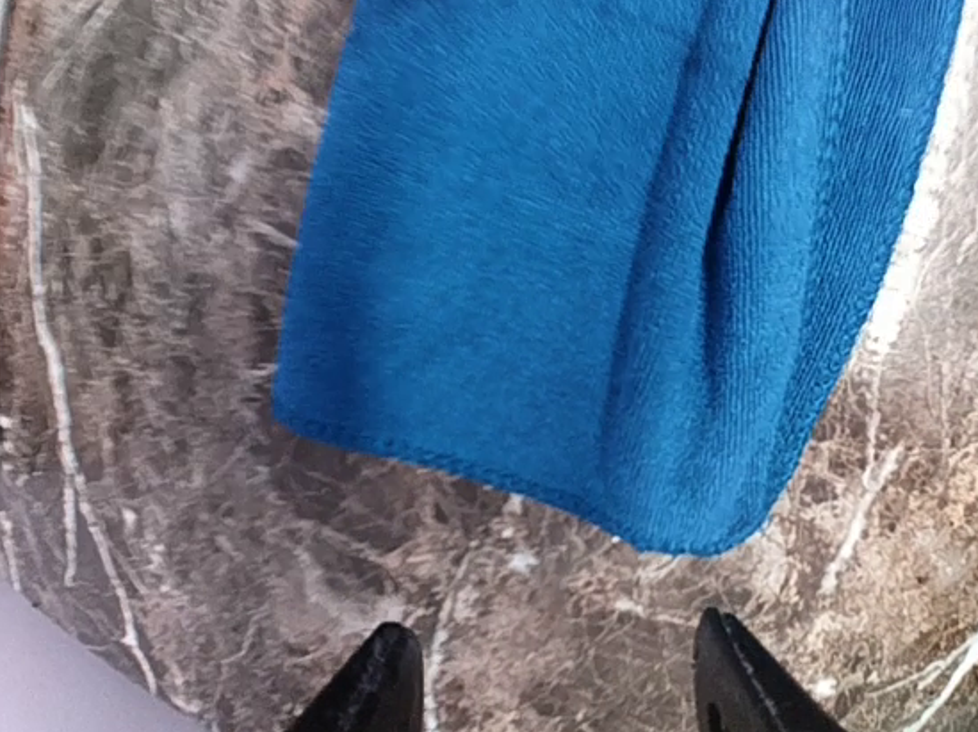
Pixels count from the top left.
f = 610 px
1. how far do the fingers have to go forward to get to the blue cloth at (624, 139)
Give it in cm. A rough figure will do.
The blue cloth at (624, 139): 7 cm.
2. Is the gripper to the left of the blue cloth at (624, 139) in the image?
Yes.
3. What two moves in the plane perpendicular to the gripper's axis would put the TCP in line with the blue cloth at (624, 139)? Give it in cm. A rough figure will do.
You'd move 1 cm to the right and 7 cm up.
